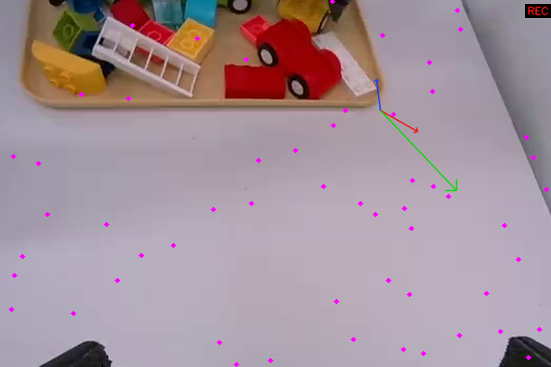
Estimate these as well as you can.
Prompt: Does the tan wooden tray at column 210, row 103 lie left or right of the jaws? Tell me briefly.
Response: Left, as far as I can tell.

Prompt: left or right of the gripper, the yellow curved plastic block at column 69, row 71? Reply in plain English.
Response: Left for the yellow curved plastic block at column 69, row 71.

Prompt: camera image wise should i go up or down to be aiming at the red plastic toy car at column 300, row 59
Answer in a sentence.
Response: Camera frame says up.

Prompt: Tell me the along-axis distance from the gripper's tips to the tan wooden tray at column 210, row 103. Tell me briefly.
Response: Approximately 36cm.

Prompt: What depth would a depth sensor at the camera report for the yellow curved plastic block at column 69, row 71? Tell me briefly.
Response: Approximately 38cm.

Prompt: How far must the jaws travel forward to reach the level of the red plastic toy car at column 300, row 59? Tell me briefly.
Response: About 41cm along the axis.

